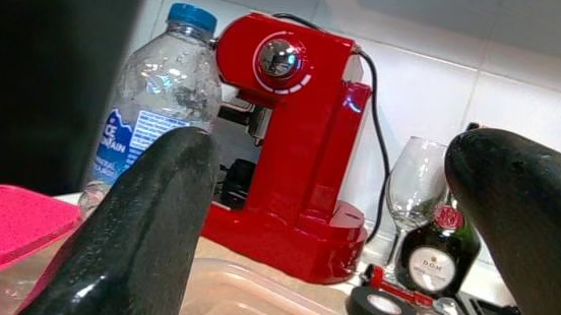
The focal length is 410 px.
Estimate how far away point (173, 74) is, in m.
0.248
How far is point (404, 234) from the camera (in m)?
0.532
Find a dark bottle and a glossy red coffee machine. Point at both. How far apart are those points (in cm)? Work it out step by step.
Dark bottle: pixel (437, 257), depth ≈ 52.2 cm
Glossy red coffee machine: pixel (300, 149), depth ≈ 47.9 cm
Offset across the image ≈ 22.6 cm
Depth offset = 52.2 - 47.9 = 4.3 cm
Straight-line distance = √(offset across the image² + depth offset²) = √(22.6² + 4.3²) = 23.0 cm
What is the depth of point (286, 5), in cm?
72.9
